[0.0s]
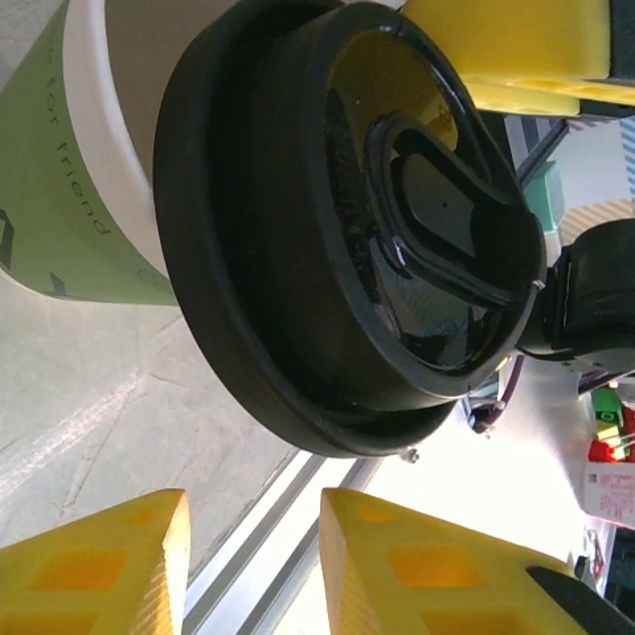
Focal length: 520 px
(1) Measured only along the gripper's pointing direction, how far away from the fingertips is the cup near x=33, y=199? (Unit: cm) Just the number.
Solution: 3.9
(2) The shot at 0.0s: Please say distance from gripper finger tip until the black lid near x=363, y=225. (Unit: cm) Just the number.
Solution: 5.4
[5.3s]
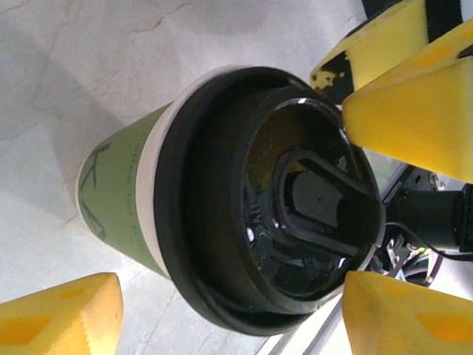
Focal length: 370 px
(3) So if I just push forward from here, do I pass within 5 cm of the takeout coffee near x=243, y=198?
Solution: yes
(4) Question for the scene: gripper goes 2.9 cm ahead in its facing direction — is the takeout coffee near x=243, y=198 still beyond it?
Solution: no
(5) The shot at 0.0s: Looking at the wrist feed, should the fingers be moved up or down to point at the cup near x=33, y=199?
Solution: up
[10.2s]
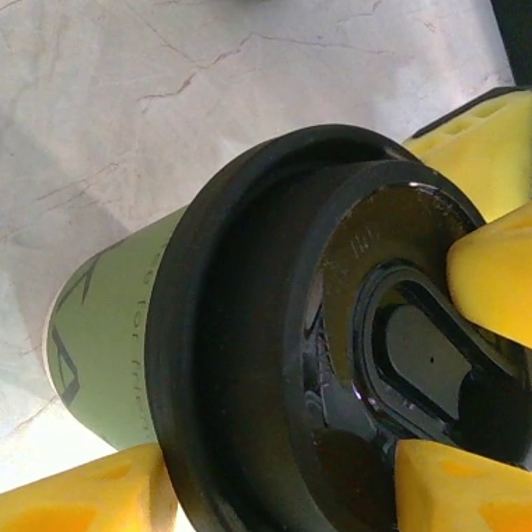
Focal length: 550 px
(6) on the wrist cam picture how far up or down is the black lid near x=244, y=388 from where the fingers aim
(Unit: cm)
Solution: 2.1 up
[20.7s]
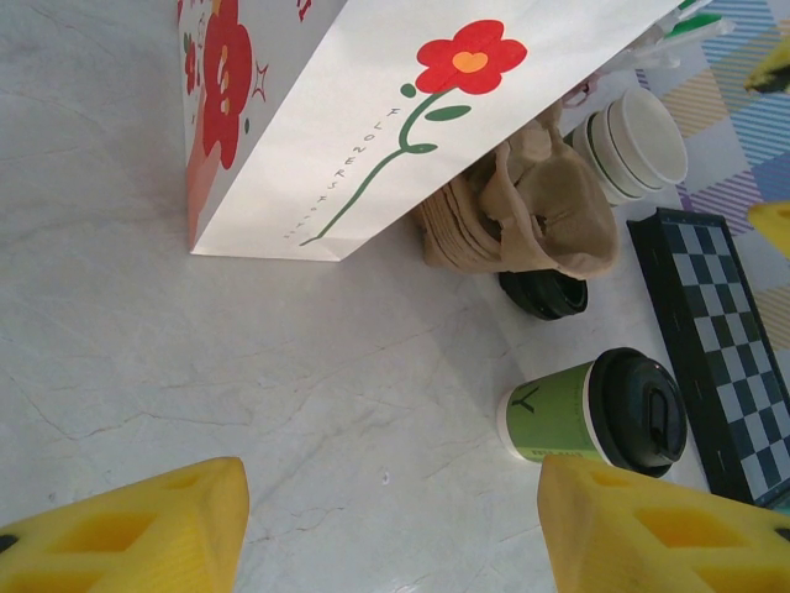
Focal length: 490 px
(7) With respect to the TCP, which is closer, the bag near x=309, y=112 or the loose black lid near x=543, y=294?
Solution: bag
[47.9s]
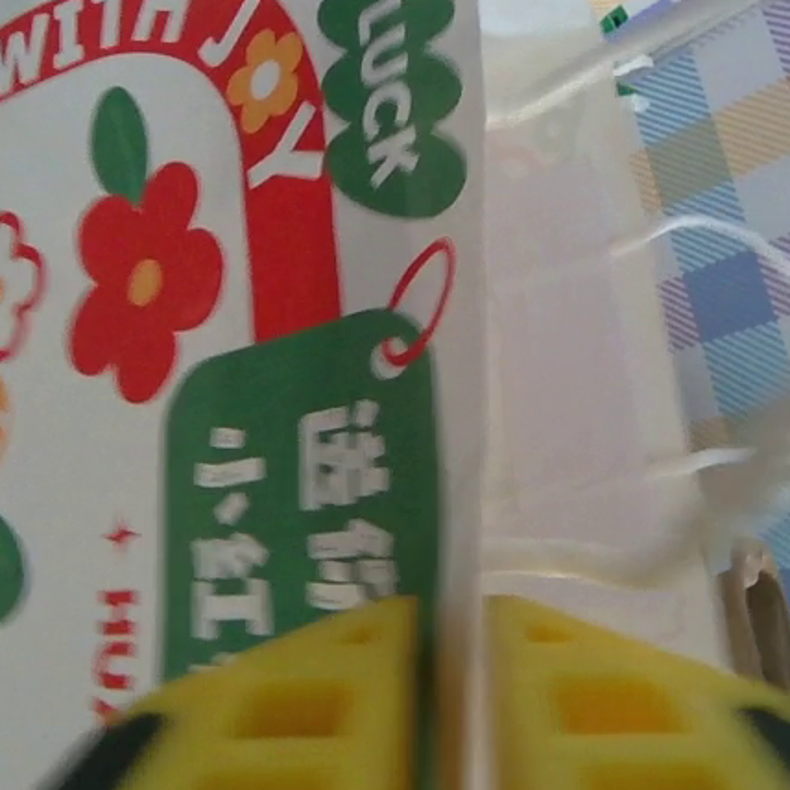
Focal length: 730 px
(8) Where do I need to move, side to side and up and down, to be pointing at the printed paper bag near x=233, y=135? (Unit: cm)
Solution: 3.8 to the left, 5.2 up
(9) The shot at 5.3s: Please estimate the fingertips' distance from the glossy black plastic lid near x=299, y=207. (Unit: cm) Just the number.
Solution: 3.4
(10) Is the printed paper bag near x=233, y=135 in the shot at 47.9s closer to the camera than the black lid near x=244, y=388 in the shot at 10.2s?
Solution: no
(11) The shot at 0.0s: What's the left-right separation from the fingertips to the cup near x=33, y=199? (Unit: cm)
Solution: 4.5 to the left
